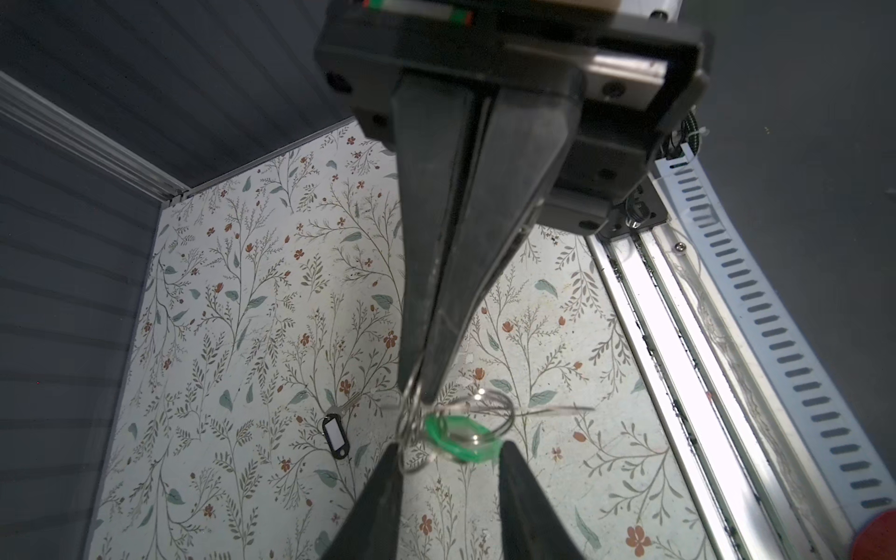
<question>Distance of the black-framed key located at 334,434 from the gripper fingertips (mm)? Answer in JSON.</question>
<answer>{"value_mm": 319}</answer>
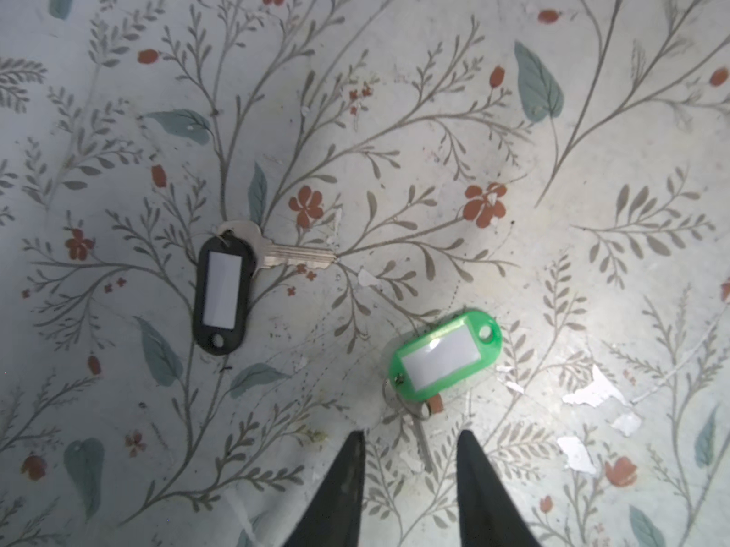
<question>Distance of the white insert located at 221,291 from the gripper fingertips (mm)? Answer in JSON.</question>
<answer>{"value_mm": 98}</answer>
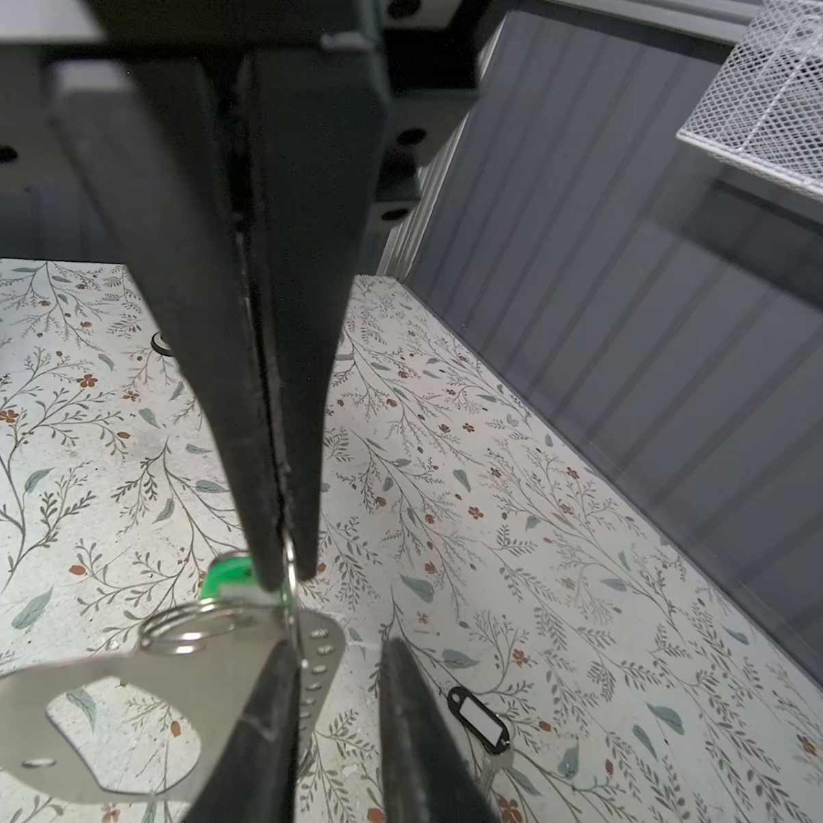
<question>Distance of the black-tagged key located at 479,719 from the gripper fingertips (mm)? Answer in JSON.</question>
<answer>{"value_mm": 311}</answer>
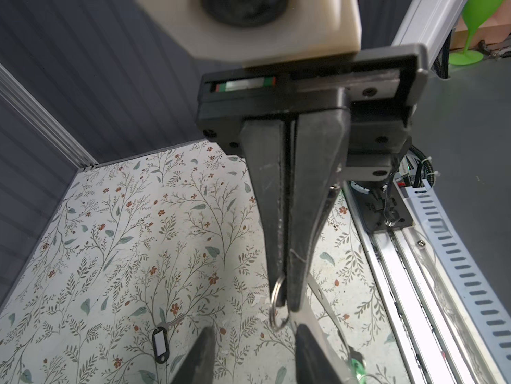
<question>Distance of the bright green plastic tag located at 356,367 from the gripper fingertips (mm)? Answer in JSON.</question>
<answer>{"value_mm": 258}</answer>
